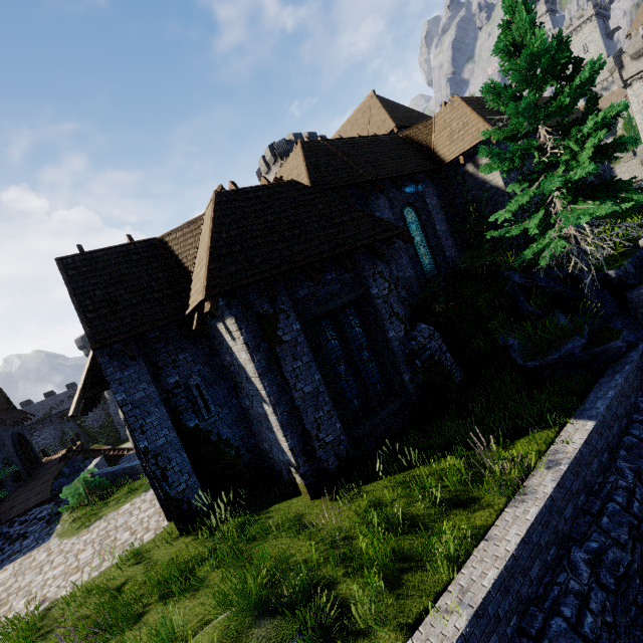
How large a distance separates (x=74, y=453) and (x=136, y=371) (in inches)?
1162

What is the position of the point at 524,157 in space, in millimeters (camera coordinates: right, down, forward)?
(6481, -5233, 10242)

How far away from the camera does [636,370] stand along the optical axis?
900 cm

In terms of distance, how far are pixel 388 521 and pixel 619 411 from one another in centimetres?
649

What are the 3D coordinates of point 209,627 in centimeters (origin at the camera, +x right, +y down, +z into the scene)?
(-192, 524, 551)

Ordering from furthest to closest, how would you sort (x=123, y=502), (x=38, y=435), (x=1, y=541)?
(x=38, y=435) > (x=1, y=541) > (x=123, y=502)

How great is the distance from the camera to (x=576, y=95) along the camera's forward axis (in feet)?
29.2

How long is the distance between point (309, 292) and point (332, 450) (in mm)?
4412

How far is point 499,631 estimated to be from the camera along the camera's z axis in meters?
4.84

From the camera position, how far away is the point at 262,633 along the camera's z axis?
5070 millimetres

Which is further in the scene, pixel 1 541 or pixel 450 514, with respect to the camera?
pixel 1 541

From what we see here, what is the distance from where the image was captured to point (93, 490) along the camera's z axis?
1559 centimetres

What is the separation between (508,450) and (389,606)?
4.49 metres

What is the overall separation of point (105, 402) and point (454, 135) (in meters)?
59.2

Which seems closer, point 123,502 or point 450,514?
point 450,514

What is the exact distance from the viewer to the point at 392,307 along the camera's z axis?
10.6 metres

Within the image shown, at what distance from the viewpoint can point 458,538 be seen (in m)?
5.91

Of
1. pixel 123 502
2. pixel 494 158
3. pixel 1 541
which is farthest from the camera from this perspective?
pixel 1 541

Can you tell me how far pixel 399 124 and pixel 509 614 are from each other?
95.8 ft

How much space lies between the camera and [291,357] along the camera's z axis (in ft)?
27.9

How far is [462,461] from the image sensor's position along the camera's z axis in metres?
7.45

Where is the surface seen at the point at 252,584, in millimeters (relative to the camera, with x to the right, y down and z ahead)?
(-1145, 4370, 5348)

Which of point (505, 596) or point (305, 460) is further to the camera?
point (305, 460)
